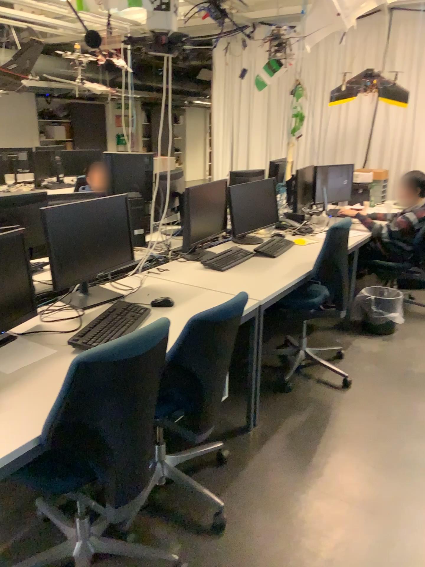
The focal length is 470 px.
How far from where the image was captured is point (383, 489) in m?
2.09

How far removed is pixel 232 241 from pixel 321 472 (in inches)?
68.0

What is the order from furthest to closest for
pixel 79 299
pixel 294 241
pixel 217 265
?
pixel 294 241 > pixel 217 265 > pixel 79 299

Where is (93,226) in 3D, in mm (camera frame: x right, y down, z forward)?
(-561, -243, 2225)

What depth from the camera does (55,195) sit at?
2572mm

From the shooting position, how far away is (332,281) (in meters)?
2.83

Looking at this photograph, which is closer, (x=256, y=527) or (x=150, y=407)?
(x=150, y=407)

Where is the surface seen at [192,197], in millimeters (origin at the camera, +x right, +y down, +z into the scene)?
(-117, -493, 2895)

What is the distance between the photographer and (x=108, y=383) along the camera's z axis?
1243mm

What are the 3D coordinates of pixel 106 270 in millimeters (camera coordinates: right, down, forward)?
(-529, -35, 2363)

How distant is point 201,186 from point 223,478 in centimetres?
170

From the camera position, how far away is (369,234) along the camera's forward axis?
407 centimetres

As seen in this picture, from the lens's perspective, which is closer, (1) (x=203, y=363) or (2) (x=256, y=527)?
(1) (x=203, y=363)

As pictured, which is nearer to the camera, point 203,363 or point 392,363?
point 203,363

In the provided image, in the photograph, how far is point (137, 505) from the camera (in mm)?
1525

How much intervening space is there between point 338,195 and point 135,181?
90.6 inches

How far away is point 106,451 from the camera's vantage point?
1333 mm

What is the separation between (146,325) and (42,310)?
38.4 inches

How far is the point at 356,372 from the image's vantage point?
3131 mm

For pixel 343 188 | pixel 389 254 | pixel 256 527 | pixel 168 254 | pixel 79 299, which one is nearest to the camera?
pixel 256 527

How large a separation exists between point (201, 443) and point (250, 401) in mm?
369

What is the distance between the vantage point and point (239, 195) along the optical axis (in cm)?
336

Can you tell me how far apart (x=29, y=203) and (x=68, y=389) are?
1.45 metres
